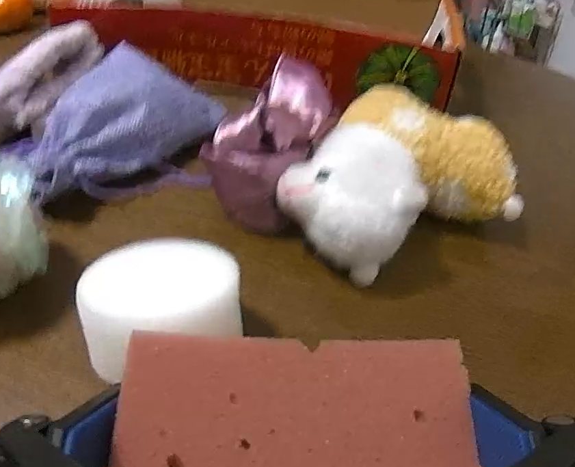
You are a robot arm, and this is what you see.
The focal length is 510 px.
Query: Check the photo: how much farther is the surface at (x=432, y=137) than the surface at (x=478, y=427) (centimeters)?
Result: 13.8 cm
Query: Check the photo: how much farther is the surface at (x=199, y=29) than the surface at (x=188, y=323) (centimeters)?
Result: 18.7 cm
Query: Check the photo: how much farther is the surface at (x=30, y=374) than the surface at (x=275, y=466) (centimeters)?
Result: 7.5 cm
Query: Give the depth of the surface at (x=420, y=1) relative to the camera. [centimeters]
Result: 50.0 cm
Query: How long would a straight line from the surface at (x=478, y=427) to the surface at (x=420, y=1) be (centimeters)?
Result: 49.9 cm
Query: Find the real distance, not the image one, between the surface at (x=275, y=466) and the surface at (x=199, y=29). [centimeters]
Result: 32.3 cm
